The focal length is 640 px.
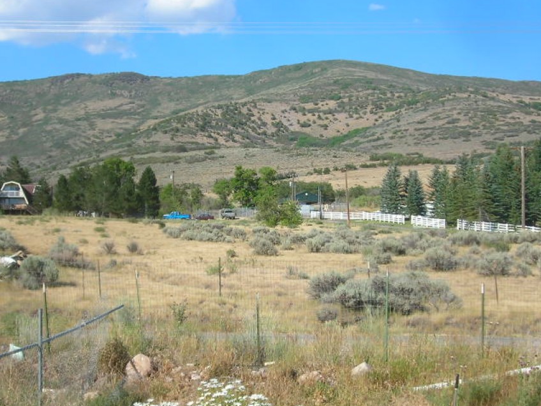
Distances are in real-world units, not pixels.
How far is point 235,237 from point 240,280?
2293 cm

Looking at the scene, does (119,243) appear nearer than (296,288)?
No

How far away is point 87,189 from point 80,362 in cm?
6774

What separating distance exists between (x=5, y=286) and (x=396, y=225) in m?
53.3

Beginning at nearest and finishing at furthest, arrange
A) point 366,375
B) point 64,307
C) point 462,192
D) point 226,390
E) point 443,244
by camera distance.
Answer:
point 226,390
point 366,375
point 64,307
point 443,244
point 462,192

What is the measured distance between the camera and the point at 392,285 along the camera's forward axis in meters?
18.8

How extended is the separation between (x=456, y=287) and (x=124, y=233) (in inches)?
1236

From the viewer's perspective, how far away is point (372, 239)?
4391cm

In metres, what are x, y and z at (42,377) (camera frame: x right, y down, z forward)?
(-3.23, 2.47, 9.15)

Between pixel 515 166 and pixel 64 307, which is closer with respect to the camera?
pixel 64 307

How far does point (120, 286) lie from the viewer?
74.5 feet

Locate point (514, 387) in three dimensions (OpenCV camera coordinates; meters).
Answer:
(3.49, 2.64, 9.22)

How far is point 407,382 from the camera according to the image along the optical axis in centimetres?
1023

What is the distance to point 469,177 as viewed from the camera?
70730 millimetres

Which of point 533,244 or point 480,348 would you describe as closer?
point 480,348

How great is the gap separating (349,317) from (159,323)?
5473 millimetres

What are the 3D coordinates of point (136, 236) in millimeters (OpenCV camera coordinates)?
(-9978, 2490, 47862)

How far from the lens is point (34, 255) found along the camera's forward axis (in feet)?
106

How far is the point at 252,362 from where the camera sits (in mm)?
11452

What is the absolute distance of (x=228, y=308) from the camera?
18323mm

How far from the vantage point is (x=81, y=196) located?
76.2m

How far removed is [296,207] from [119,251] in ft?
86.9

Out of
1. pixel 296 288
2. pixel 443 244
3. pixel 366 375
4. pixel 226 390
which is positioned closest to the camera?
pixel 226 390
